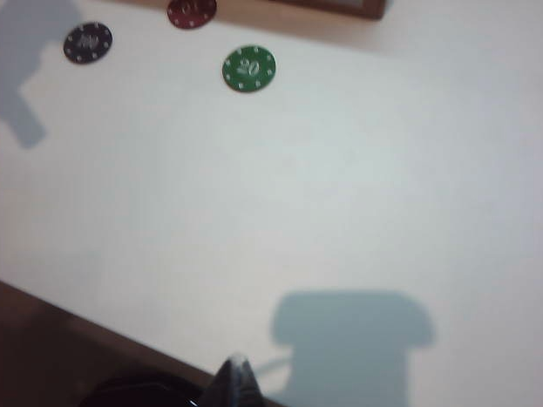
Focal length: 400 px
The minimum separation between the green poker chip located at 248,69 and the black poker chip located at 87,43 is 3.6 inches.
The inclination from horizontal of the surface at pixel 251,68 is 1 deg.
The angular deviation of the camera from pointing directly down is 20 deg.
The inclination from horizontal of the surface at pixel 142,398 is 1 deg.
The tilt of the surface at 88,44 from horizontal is 0 deg.
